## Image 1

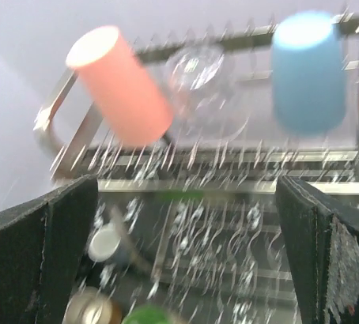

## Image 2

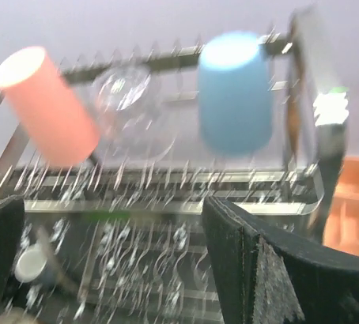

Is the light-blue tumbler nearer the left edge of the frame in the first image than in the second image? no
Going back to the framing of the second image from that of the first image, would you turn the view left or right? right
